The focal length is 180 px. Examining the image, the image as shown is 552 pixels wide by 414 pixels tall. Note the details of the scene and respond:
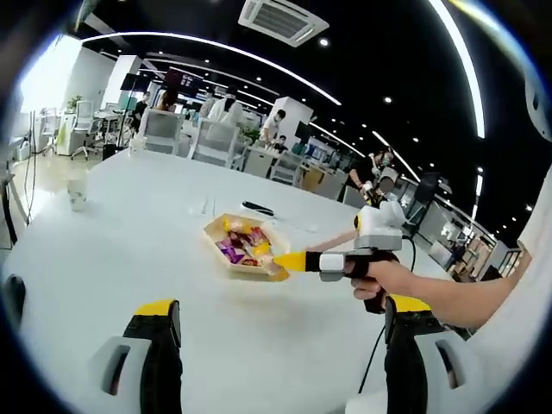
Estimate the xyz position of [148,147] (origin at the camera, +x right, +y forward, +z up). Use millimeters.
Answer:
(-1430, 1513, 746)

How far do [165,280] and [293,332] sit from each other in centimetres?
23.3

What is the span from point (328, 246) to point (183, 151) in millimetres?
2289

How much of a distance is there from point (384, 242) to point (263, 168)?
2895mm

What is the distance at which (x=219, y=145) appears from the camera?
1.74m

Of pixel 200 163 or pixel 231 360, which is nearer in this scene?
pixel 231 360

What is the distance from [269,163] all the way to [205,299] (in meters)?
2.87

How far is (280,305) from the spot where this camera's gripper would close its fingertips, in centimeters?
22.0

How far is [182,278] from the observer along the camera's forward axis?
10.67 inches

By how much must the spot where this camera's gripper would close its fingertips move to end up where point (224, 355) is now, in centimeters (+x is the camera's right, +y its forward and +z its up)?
(-7.1, 5.9, -13.8)

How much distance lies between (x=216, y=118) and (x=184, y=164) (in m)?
1.55

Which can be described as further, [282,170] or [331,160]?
[331,160]

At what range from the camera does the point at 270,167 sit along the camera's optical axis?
3.05 metres

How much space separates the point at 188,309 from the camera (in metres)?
0.23

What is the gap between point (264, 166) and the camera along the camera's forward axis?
294.4cm

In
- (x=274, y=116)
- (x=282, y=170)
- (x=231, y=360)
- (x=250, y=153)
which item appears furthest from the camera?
(x=274, y=116)

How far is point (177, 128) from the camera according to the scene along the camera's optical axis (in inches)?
62.88

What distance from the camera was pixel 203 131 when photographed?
162.1cm

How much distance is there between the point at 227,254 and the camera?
355 mm

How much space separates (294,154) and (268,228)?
9.247ft

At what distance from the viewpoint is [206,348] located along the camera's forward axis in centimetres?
18.1

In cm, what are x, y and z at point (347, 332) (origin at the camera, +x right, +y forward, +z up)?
(13.5, 29.3, -23.5)

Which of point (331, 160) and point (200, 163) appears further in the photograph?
point (331, 160)

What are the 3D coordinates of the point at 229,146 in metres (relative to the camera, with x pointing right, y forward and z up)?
(-0.518, 1.755, 0.718)

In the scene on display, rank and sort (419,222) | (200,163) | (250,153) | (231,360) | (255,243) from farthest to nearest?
1. (250,153)
2. (419,222)
3. (200,163)
4. (255,243)
5. (231,360)

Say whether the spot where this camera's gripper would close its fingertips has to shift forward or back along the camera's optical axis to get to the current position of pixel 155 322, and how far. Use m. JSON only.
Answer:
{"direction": "back", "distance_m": 0.060}

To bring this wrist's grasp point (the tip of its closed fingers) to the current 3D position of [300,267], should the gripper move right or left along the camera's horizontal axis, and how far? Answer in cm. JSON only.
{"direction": "right", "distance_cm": 3.0}
